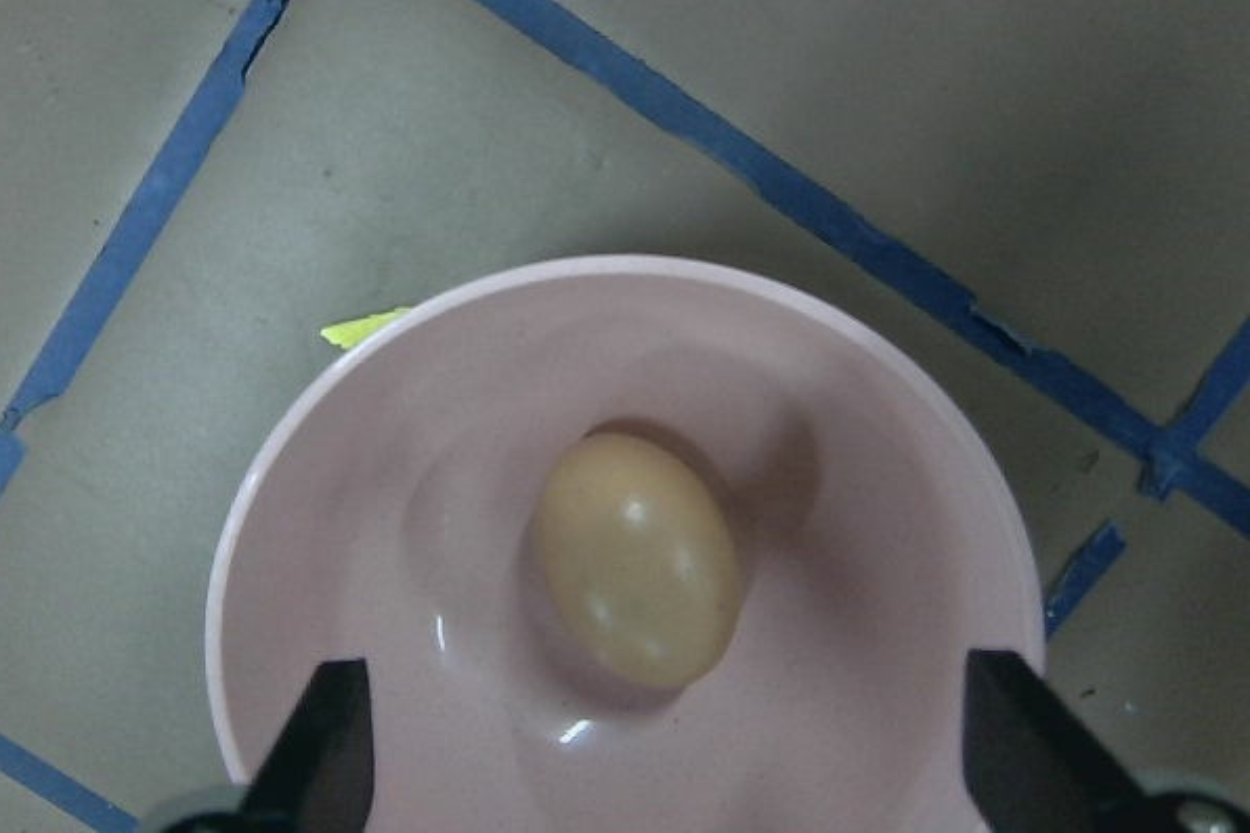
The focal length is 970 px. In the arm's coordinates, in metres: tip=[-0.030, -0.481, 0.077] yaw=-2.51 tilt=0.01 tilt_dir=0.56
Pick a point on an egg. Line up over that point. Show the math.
Egg: pixel (632, 540)
Where the gripper would land: (647, 580)
Offset right in the image ~ -0.003 m
Offset up in the image ~ 0.008 m
Image right, in the arm's axes = (cos(yaw), sin(yaw)) = (cos(-2.51), sin(-2.51)) = (-0.807, -0.590)
Image up, in the arm's axes = (-sin(yaw), cos(yaw)) = (0.590, -0.807)
Move = offset right * image right + offset up * image up = -0.003 * (-0.807, -0.590) + 0.008 * (0.590, -0.807) = (0.007, -0.005) m
Goal = tip + move = (-0.030, -0.481) + (0.007, -0.005) = (-0.023, -0.486) m
Distance to move = sqrt(0.007**2 + (-0.005)**2) = 0.009 m
Lined up already (within 0.02 m)? 0.009 < 0.02, so yes
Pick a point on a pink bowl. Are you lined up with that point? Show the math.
Pink bowl: pixel (376, 529)
Where the gripper would land: (647, 580)
Offset right in the image ~ -0.060 m
Offset up in the image ~ 0.008 m
Image right, in the arm's axes = (cos(yaw), sin(yaw)) = (cos(-2.51), sin(-2.51)) = (-0.807, -0.590)
Image up, in the arm's axes = (-sin(yaw), cos(yaw)) = (0.590, -0.807)
Move = offset right * image right + offset up * image up = -0.060 * (-0.807, -0.590) + 0.008 * (0.590, -0.807) = (0.053, 0.029) m
Goal = tip + move = (-0.030, -0.481) + (0.053, 0.029) = (0.023, -0.452) m
Distance to move = sqrt(0.053**2 + 0.029**2) = 0.060 m
Lined up (within 0.02 m)? 0.060 >= 0.02, so no
